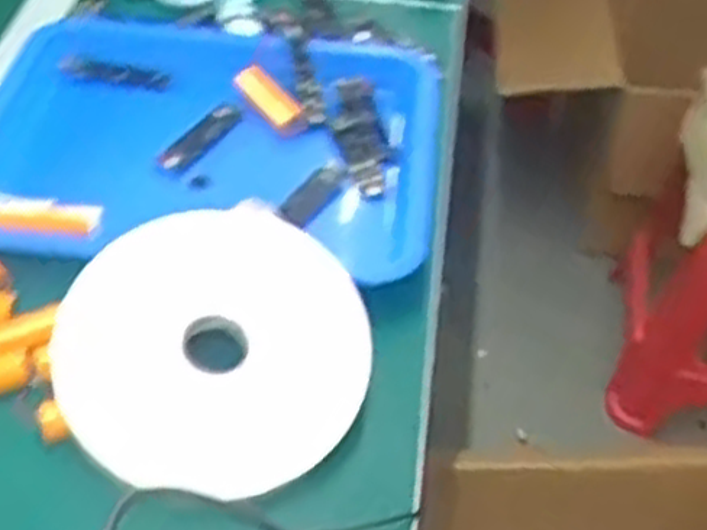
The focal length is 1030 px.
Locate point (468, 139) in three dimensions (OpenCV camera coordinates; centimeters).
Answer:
(21.0, -22.8, 187.6)

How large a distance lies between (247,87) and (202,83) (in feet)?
0.163

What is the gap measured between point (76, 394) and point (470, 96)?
136.9 centimetres

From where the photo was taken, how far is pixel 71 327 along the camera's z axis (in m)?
0.595

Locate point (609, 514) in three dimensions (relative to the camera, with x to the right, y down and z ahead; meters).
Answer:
(0.287, 0.280, 1.167)

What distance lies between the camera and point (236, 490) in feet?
1.902

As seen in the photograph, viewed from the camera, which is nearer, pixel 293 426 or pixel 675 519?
pixel 293 426

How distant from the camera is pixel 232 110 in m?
0.818

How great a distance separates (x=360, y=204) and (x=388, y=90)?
132 millimetres

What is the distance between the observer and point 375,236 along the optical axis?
0.738 m

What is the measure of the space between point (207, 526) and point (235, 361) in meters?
0.124

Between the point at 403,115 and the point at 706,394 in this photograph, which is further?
the point at 706,394

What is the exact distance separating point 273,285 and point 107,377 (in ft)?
0.366

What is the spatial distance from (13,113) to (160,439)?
0.325 metres

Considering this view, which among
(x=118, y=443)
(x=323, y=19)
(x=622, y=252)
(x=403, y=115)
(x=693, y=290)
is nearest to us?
(x=118, y=443)

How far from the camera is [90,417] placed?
0.581 m

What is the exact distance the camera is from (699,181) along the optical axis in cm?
140.8

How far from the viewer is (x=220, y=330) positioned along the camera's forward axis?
2.027ft

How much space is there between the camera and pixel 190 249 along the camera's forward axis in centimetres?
63.7

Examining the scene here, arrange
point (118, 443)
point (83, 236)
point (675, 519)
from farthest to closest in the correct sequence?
point (675, 519), point (83, 236), point (118, 443)

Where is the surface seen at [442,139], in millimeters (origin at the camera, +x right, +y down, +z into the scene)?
(69, -97, 795)

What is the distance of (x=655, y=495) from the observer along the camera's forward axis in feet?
3.749

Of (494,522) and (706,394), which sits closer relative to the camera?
(494,522)
